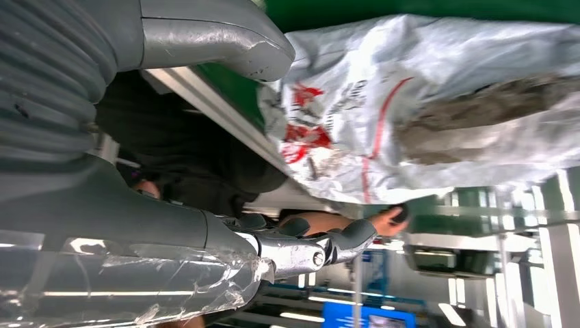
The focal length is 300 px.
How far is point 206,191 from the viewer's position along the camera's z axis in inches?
37.59

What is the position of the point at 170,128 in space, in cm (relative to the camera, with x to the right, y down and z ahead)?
(-36.6, -12.0, 90.4)

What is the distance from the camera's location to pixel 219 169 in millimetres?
931

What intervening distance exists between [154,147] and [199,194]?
0.201 meters

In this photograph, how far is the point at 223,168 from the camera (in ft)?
3.045

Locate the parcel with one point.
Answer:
(424,102)

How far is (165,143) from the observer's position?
91.4 centimetres

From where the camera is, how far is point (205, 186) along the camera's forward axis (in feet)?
3.115

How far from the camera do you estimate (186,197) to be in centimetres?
95.4

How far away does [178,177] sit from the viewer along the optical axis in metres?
0.940

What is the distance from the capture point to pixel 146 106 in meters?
0.891

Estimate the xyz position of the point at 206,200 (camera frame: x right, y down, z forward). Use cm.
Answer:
(-27.3, 10.9, 96.3)
